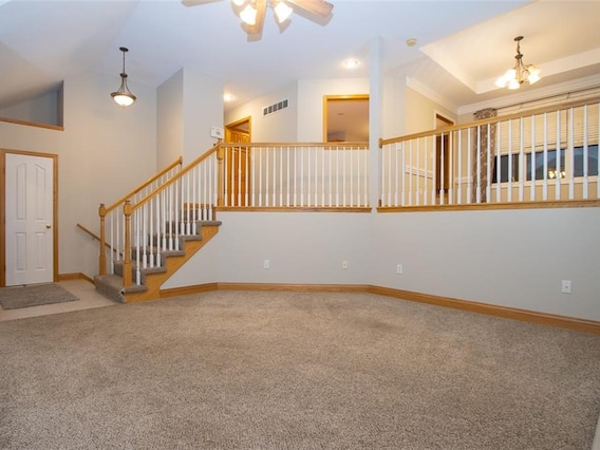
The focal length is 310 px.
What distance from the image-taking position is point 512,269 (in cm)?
336

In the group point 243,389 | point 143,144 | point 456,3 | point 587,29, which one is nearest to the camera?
point 243,389

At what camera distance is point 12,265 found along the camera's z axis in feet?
16.1

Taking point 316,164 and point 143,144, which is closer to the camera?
point 316,164

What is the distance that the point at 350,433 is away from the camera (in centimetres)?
147

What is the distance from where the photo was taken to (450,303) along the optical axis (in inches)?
149

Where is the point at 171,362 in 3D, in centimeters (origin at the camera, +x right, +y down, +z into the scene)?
(-91, 97, 218)

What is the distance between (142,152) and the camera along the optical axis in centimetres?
611

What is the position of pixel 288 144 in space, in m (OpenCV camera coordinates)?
(-0.17, -1.20, 4.63)

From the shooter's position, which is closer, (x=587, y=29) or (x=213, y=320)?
(x=213, y=320)

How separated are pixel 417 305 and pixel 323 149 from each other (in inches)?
101

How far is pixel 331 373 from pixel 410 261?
98.4 inches

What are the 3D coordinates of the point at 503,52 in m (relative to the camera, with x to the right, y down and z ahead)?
(3.43, -2.92, 5.34)

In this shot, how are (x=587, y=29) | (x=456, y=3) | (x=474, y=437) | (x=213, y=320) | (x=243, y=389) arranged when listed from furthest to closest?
(x=587, y=29) > (x=456, y=3) > (x=213, y=320) > (x=243, y=389) > (x=474, y=437)

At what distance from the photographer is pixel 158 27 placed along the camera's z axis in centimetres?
431

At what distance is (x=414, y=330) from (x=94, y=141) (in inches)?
238

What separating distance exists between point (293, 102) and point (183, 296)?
4102 mm

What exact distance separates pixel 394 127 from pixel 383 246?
2449 millimetres

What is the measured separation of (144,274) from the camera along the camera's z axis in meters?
3.94

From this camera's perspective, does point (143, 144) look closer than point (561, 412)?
No

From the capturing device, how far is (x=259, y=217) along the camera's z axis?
4.63m

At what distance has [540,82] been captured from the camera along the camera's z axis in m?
6.04

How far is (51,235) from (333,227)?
188 inches
